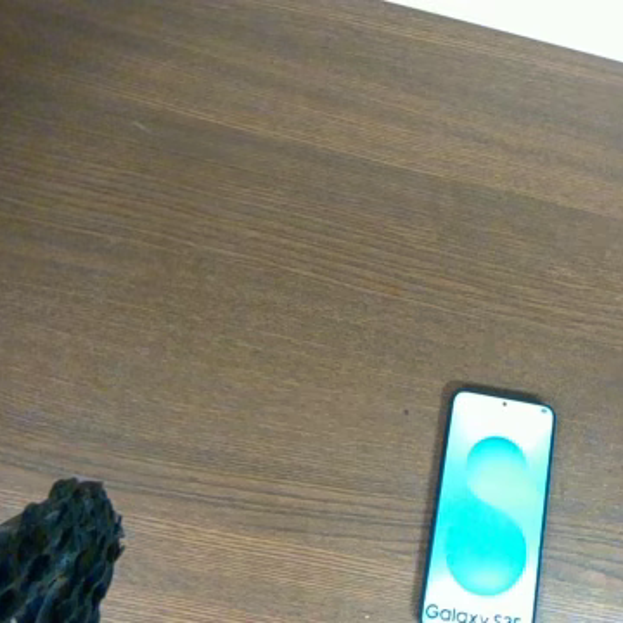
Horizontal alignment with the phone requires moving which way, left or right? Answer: right
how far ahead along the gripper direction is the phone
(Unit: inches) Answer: about 8.8 inches
